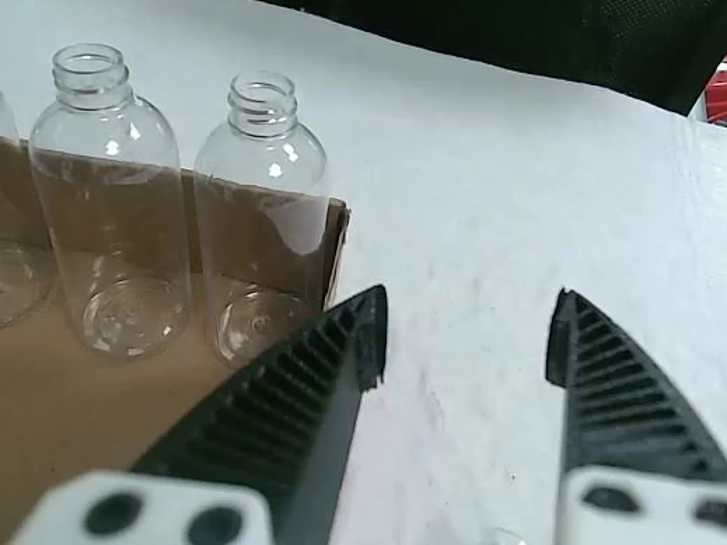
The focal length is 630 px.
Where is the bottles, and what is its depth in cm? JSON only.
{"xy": [111, 195], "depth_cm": 19.5}
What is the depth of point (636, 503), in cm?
7.6
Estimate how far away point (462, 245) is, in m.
0.305
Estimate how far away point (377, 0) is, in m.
0.595
